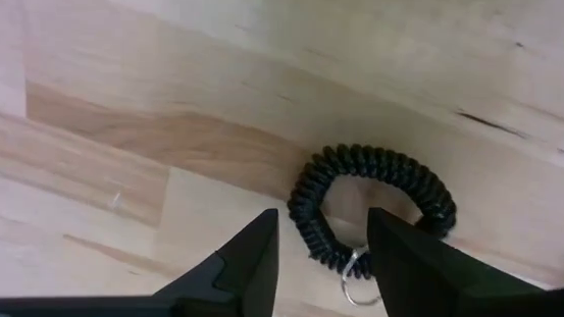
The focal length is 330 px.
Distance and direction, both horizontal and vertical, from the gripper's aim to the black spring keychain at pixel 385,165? right by 15 mm / up by 22 mm
